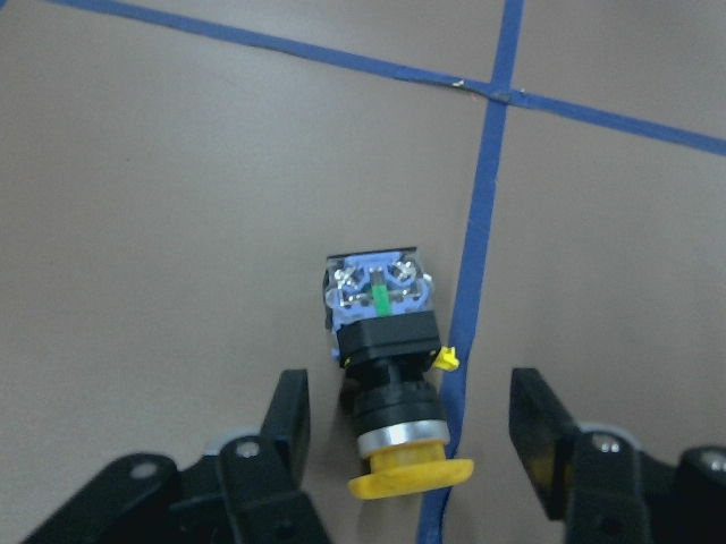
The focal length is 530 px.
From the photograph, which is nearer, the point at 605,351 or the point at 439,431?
the point at 439,431

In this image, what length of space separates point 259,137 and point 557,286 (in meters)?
0.14

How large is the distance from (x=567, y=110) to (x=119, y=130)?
0.675ft

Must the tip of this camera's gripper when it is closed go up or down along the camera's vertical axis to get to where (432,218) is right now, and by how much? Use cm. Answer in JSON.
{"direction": "up", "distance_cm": 6.1}

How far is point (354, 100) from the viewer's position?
0.25m

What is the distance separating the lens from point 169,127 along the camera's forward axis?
233mm

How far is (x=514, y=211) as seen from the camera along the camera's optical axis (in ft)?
0.75

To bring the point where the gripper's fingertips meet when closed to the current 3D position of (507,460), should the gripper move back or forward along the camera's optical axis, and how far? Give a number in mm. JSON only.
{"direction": "forward", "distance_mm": 29}

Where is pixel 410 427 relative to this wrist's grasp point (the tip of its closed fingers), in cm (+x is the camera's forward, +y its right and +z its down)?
(0.2, 0.0, 0.9)

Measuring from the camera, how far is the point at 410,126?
0.24 m

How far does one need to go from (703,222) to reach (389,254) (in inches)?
5.93

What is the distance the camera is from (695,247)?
229 mm

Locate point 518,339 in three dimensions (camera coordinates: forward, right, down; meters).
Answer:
(0.206, 0.057, 0.027)

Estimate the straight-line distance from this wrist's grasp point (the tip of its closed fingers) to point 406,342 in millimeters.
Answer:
20

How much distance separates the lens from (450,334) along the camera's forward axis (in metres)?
0.20

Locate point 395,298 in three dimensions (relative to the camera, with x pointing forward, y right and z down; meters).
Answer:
(0.180, 0.008, 0.010)

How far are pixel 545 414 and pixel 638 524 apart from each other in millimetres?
51

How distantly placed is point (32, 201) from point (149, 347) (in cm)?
8.1

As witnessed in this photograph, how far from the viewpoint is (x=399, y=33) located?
10.47 inches

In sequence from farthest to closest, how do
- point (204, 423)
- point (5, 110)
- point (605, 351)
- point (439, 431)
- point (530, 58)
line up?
point (530, 58) > point (5, 110) > point (605, 351) > point (204, 423) > point (439, 431)

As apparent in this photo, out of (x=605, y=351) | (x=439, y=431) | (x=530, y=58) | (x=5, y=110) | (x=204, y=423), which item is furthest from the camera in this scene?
(x=530, y=58)

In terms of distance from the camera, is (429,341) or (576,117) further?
(576,117)

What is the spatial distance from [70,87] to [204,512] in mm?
224

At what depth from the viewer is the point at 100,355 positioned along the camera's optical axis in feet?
0.63

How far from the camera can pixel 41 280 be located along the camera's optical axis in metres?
0.20

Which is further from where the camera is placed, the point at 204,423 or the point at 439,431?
the point at 204,423

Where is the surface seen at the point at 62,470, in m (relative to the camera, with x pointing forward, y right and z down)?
(0.175, -0.102, 0.067)
